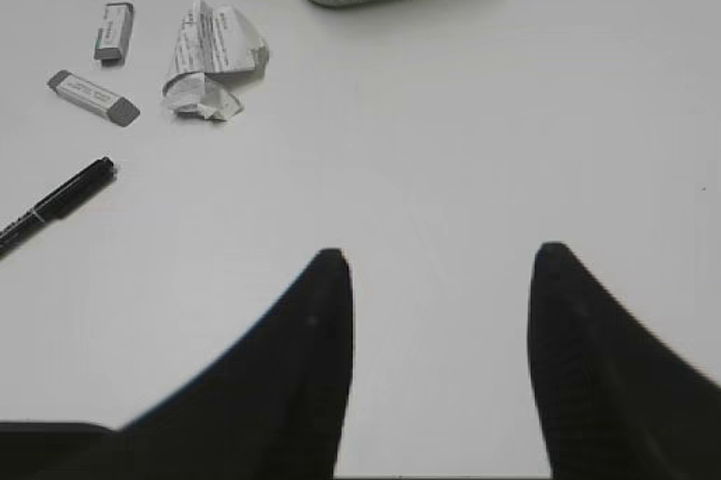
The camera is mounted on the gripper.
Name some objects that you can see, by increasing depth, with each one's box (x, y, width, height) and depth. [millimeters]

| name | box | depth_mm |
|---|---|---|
| black marker | [0, 158, 115, 99] | 399 |
| gray eraser | [48, 71, 92, 56] | 445 |
| crumpled white paper | [162, 0, 107, 122] | 450 |
| gray eraser | [94, 3, 40, 59] | 478 |

